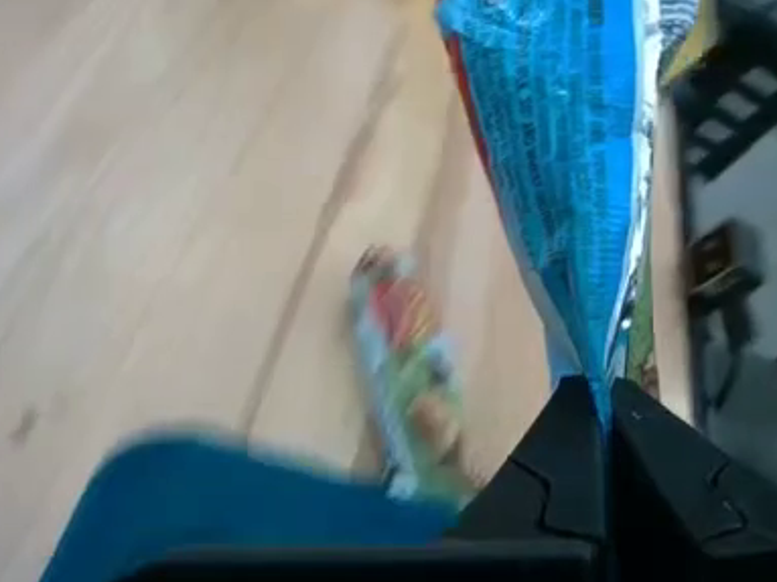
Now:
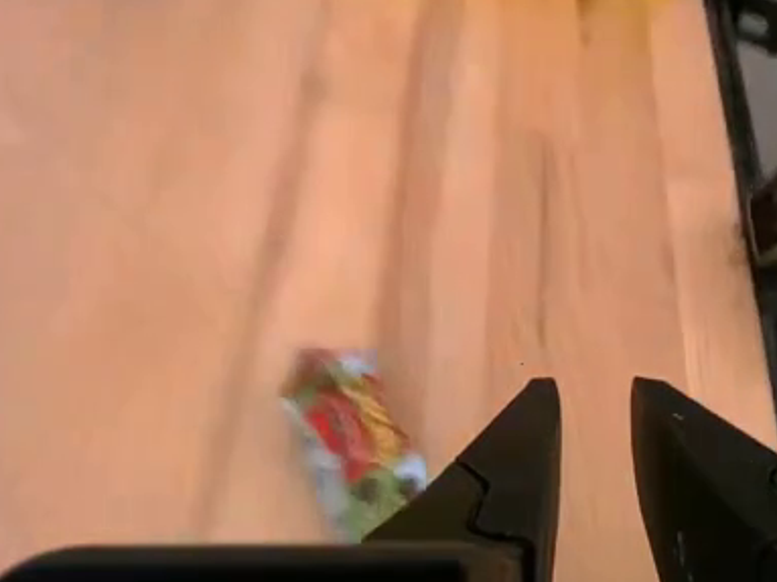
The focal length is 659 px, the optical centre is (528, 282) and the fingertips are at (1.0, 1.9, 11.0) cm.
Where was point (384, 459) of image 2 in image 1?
[416, 333]
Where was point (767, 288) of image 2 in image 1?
[697, 317]
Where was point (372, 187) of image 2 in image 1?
[418, 167]
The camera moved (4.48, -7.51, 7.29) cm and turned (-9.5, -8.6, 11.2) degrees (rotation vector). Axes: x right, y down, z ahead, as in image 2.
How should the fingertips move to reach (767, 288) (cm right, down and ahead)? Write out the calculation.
Same point in image 1: (697, 317)
Lens distortion: small
Corrected for the turn = (697, 317) rotated by (9.5, 8.6, -11.2) degrees = (802, 161)
Parallax in y = 161 - 288 = -127 px
Pixels from centre = 161 - 282 = -121 px
Depth = (focal length * move down - pixels from centre * move ahead) / parallax = (659 * (-7.51) - (-121) * 7.29) / (-127) = (-4949.09 - (-882.09)) / (-127) = -4067 / (-127) = 32.0 cm
Right of the camera = (x - centre x) * depth / focal length = (767 - 528) * 32.0 / 659 = 11.6 cm
Down from the camera = (y - centre y) * depth / focal length = (288 - 282) * 32.0 / 659 = 0.3 cm
From the fingertips = (right, down, depth) - fingertips = (11.6, 0.3, 32.0) - (1.0, 1.9, 11.0) = (10.6, -1.6, 21.0) cm
Would the fingertips close on that exact spot? no
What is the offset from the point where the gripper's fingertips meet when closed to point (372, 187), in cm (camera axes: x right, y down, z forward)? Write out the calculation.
Same point in image 1: (418, 167)
Lens distortion: small
Corrected for the turn = (418, 167) rotated by (9.5, 8.6, -11.2) degrees = (484, 68)
Parallax in y = 68 - 187 = -119 px
Pixels from centre = 68 - 282 = -214 px
Depth = (focal length * move down - pixels from centre * move ahead) / parallax = (659 * (-7.51) - (-214) * 7.29) / (-119) = (-4949.09 - (-1560.06)) / (-119) = -3389.03 / (-119) = 28.5 cm
Right of the camera = (x - centre x) * depth / focal length = (372 - 528) * 28.5 / 659 = -6.7 cm
Down from the camera = (y - centre y) * depth / focal length = (187 - 282) * 28.5 / 659 = -4.1 cm
From the fingertips = (right, down, depth) - fingertips = (-6.7, -4.1, 28.5) - (1.0, 1.9, 11.0) = (-7.7, -6.0, 17.5) cm
Would the fingertips close on that exact spot? no
